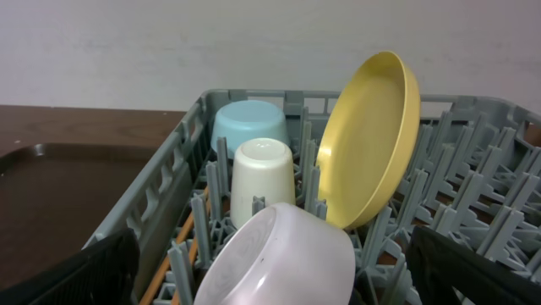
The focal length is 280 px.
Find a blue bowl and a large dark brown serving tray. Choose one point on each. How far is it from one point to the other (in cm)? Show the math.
Blue bowl: at (249, 123), depth ≈ 35.8 cm
Large dark brown serving tray: at (58, 186), depth ≈ 39.1 cm
Gap in the image plane ≈ 29.1 cm
Depth gap = 39.1 - 35.8 = 3.3 cm
Distance = √(gap in the image plane² + depth gap²) = √(29.1² + 3.3²) = 29.3 cm
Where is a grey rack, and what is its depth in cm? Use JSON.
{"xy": [482, 203], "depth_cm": 34.7}
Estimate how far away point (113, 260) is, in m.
0.081
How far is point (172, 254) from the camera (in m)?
0.186
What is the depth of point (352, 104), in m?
0.339
